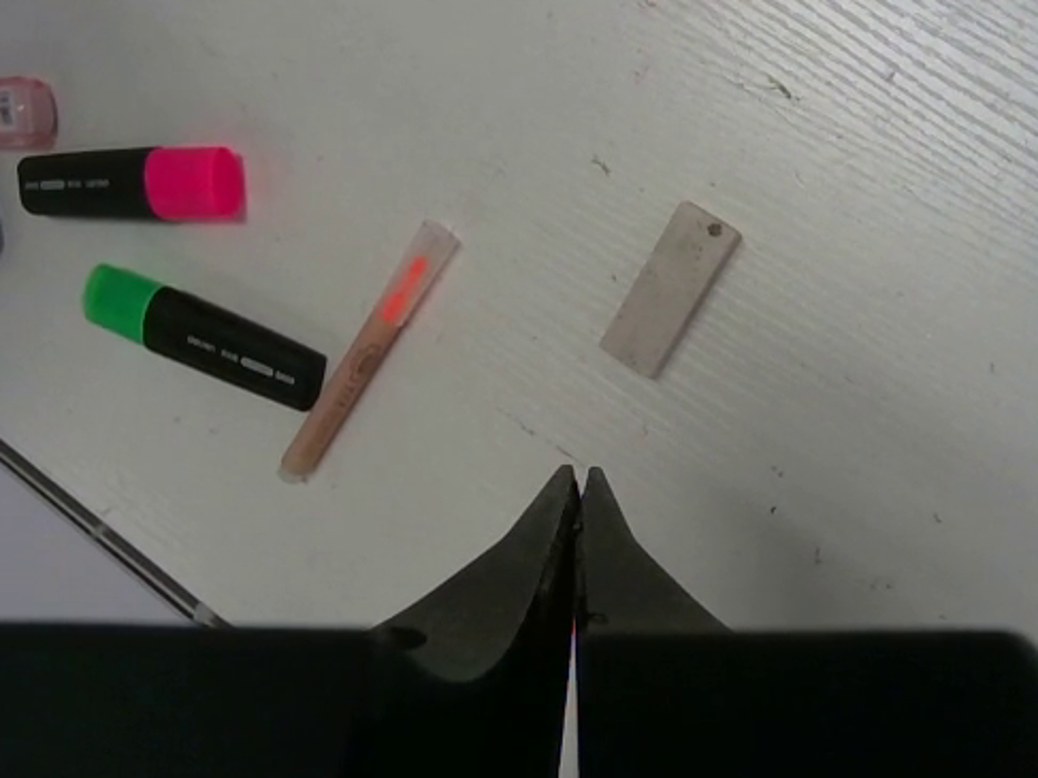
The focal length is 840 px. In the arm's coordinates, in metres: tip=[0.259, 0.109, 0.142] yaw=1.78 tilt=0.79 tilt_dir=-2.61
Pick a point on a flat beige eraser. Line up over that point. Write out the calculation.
Flat beige eraser: pixel (672, 286)
Spot straight below the gripper: (719, 388)
Gap right in the image ≈ -0.014 m
Gap up in the image ≈ 0.033 m
Image right, in the arm's axes = (cos(yaw), sin(yaw)) = (cos(1.78), sin(1.78)) = (-0.208, 0.978)
Image up, in the arm's axes = (-sin(yaw), cos(yaw)) = (-0.978, -0.208)
Move = gap right × image right + gap up × image up = -0.014 × (-0.208, 0.978) + 0.033 × (-0.978, -0.208) = (-0.029, -0.021) m
New position = tip + move = (0.259, 0.109) + (-0.029, -0.021) = (0.230, 0.088) m
Length of the move = √((-0.029)² + (-0.021)²) = 0.036 m
Lined up before moving (within 0.02 m)? 0.036 ≥ 0.02, so no
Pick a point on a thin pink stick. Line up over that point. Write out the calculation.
Thin pink stick: pixel (369, 350)
Spot straight below the gripper: (719, 388)
Gap right in the image ≈ -0.127 m
Gap up in the image ≈ 0.008 m
Image right, in the arm's axes = (cos(yaw), sin(yaw)) = (cos(1.78), sin(1.78)) = (-0.208, 0.978)
Image up, in the arm's axes = (-sin(yaw), cos(yaw)) = (-0.978, -0.208)
Move = gap right × image right + gap up × image up = -0.127 × (-0.208, 0.978) + 0.008 × (-0.978, -0.208) = (0.019, -0.126) m
New position = tip + move = (0.259, 0.109) + (0.019, -0.126) = (0.278, -0.017) m
Length of the move = √(0.019² + (-0.126)²) = 0.127 m
Lined up before moving (within 0.02 m)? 0.127 ≥ 0.02, so no
